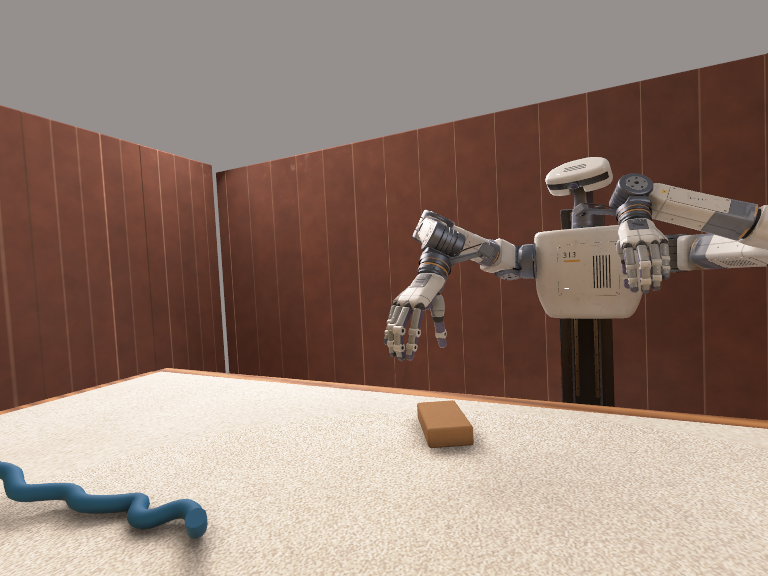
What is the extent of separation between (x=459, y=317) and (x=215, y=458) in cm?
190.6

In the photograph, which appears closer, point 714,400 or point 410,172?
point 714,400

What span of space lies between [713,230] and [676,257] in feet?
0.94

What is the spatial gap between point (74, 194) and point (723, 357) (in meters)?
3.50

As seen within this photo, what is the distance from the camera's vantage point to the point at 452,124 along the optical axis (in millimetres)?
2352

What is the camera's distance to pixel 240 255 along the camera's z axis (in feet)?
10.29

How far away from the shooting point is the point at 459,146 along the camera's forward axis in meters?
2.34

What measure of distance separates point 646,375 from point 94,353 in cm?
304.9

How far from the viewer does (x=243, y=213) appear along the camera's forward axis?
3.10 metres

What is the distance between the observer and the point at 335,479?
57.3 cm

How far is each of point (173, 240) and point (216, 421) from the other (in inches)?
87.87

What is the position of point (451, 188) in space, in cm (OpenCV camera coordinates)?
(42.0, -61.8, 237.7)

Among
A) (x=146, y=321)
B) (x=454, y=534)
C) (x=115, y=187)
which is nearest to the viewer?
(x=454, y=534)

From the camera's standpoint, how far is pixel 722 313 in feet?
6.10

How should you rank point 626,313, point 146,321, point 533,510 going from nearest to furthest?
1. point 533,510
2. point 626,313
3. point 146,321

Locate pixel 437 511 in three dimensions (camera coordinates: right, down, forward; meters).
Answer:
(0.068, 0.283, 0.485)

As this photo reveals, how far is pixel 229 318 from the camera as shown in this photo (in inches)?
127.02

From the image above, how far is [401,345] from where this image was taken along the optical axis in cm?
64.9

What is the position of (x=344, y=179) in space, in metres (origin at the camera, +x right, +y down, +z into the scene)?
(-0.278, -0.763, 2.690)

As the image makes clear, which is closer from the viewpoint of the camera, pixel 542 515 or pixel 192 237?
pixel 542 515

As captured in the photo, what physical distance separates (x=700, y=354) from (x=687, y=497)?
6.072 ft

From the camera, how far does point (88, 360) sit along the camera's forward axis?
217.2 cm
